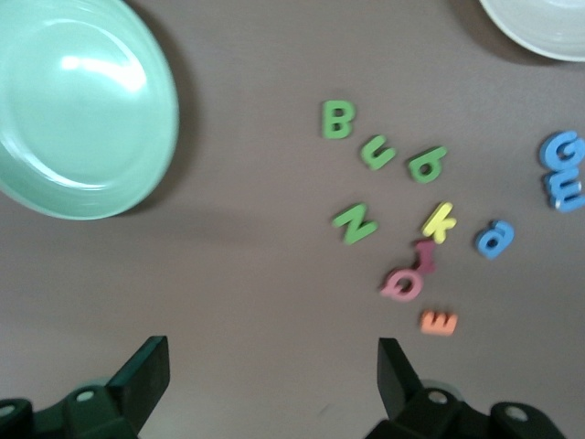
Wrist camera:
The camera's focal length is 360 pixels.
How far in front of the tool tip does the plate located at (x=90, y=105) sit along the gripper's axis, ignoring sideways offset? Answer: around 16.2 centimeters
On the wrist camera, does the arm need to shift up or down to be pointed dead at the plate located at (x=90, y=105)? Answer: up
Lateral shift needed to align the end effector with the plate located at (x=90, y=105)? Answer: 17.3 centimeters left
